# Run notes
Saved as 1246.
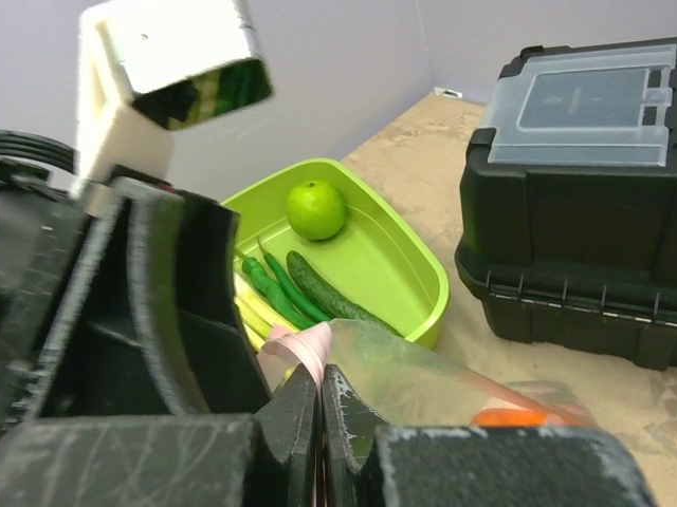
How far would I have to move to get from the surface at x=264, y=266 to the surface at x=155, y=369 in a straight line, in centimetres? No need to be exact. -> 52 cm.
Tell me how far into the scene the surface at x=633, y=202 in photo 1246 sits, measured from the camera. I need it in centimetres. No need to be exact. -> 28 cm.
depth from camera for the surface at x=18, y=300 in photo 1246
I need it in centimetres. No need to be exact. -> 12 cm.
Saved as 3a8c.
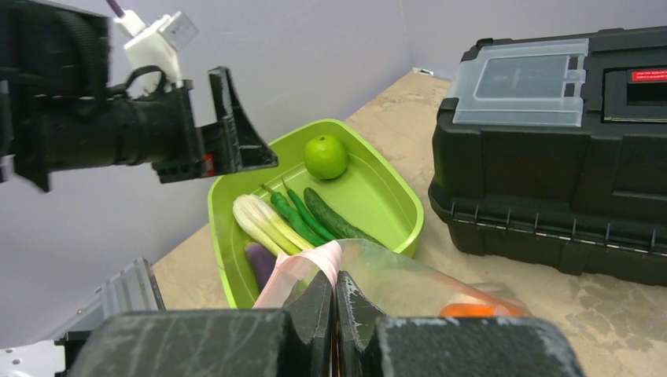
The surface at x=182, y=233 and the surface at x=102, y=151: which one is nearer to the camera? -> The surface at x=102, y=151.
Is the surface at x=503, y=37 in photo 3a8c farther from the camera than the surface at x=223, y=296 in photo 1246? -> Yes.
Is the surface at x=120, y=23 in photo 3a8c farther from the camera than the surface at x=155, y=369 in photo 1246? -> Yes.
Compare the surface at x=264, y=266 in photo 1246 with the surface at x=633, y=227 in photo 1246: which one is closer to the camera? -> The surface at x=633, y=227 in photo 1246.
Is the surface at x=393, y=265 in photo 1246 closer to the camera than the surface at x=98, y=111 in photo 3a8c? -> No.
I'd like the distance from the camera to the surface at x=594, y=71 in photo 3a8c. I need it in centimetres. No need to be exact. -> 31 cm.
